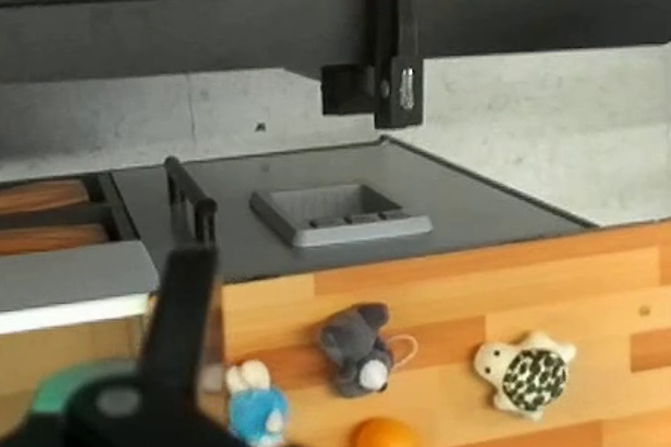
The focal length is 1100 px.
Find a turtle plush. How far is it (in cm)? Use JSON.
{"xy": [525, 366], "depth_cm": 75.8}
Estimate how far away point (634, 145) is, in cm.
150.3
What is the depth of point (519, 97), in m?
1.444
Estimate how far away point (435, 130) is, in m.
1.420
